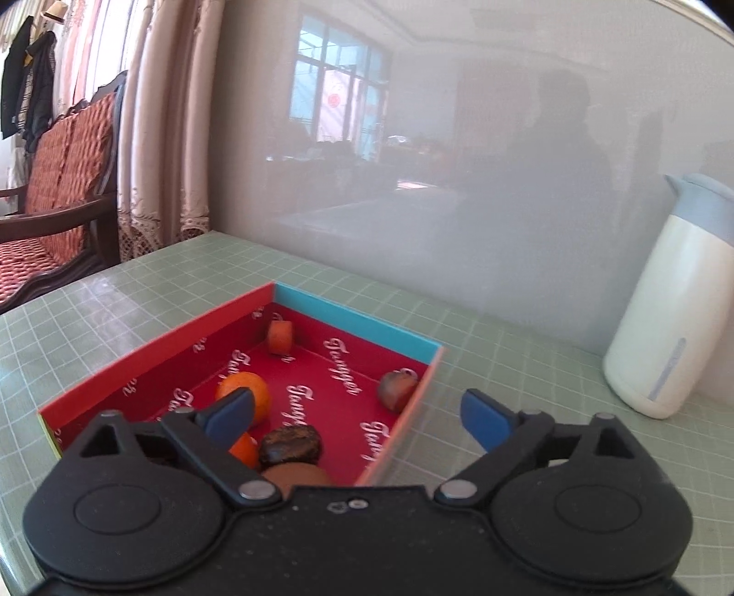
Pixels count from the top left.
Operator: How distant is the surface at x=136, y=295 from the surface at x=341, y=116 (millimeters)? Format: JSON
Robot: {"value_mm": 394}
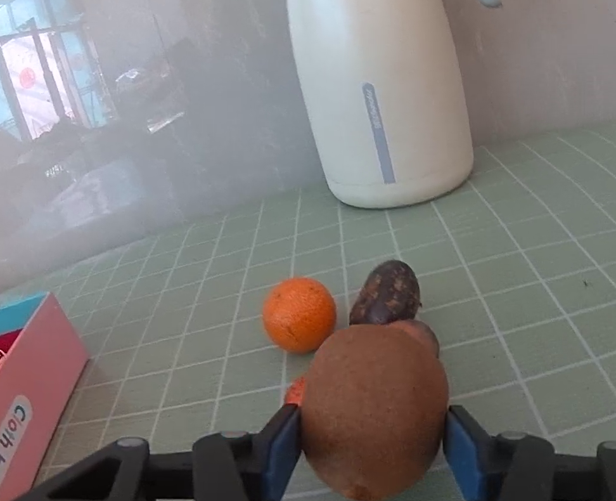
Operator: How distant is the surface at x=40, y=474 from the surface at x=75, y=101 (millimeters)? Format: JSON
Robot: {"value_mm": 398}
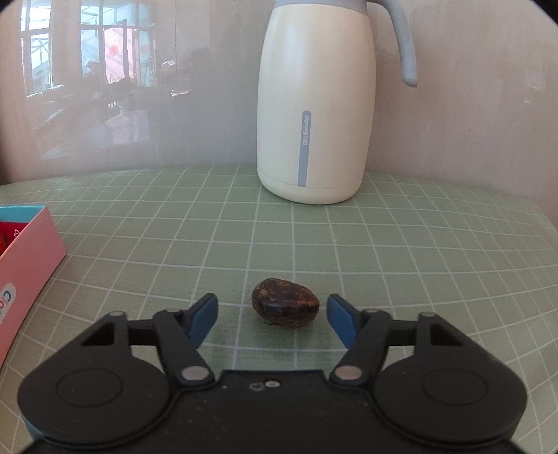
Operator: How distant is the surface at x=96, y=200 from the surface at x=393, y=241 (millimeters)? Format: JSON
Robot: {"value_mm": 361}
